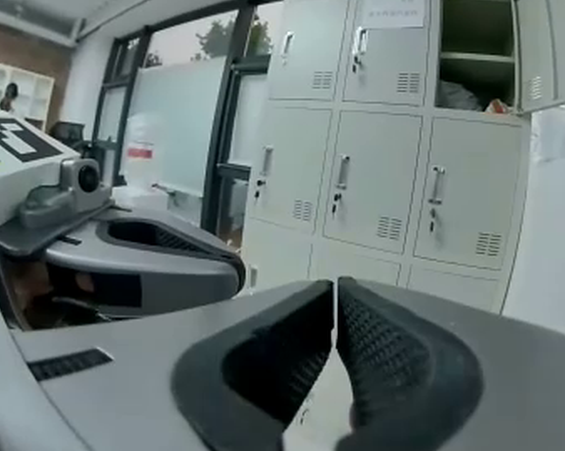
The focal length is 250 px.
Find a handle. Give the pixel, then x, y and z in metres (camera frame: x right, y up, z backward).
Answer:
(437, 179), at (0.421, 0.110, -0.609)

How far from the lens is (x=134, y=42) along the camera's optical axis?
9.117ft

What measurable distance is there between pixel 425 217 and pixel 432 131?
249 millimetres

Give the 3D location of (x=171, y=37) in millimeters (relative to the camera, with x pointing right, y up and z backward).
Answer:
(-1384, 2021, -2349)

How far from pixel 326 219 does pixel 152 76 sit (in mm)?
2932

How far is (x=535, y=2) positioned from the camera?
283 millimetres

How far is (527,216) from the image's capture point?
49.2 cm

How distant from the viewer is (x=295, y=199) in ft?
2.794

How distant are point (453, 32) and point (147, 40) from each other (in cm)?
351.3

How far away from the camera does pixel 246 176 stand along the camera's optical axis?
6.413ft

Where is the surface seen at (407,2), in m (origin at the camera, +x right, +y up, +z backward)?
(0.372, 0.685, -0.528)

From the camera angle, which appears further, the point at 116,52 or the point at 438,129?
the point at 116,52

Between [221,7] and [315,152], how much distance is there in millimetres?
2231

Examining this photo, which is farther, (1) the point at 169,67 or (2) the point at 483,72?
(1) the point at 169,67

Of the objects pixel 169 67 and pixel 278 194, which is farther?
pixel 169 67

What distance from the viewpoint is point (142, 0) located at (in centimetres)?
203.4

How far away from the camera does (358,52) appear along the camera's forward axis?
0.647 m

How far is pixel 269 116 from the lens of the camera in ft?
2.796
